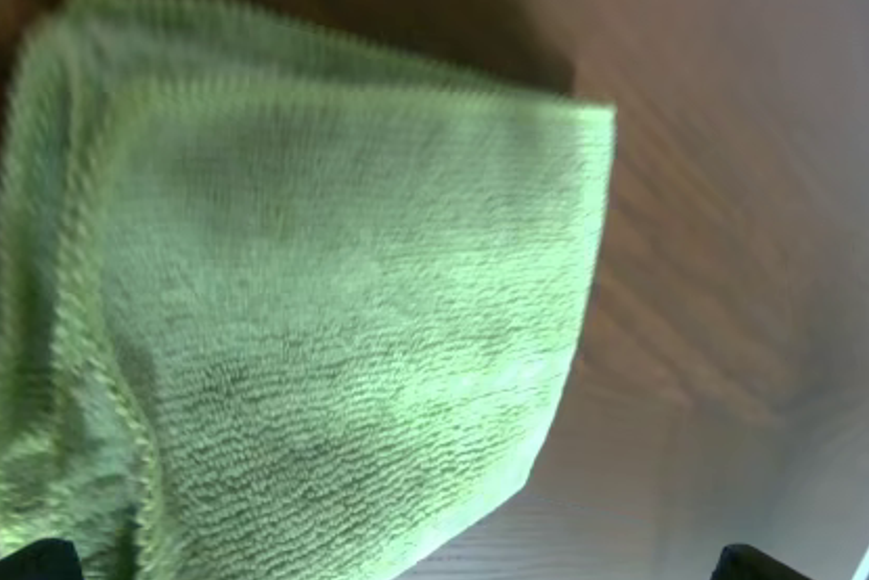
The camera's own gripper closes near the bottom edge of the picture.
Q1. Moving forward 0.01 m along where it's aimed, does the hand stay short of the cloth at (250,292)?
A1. yes

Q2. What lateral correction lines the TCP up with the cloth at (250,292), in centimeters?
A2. About 2.2 cm left, I think.

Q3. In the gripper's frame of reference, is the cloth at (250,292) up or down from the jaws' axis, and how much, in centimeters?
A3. Move 2.9 cm up.

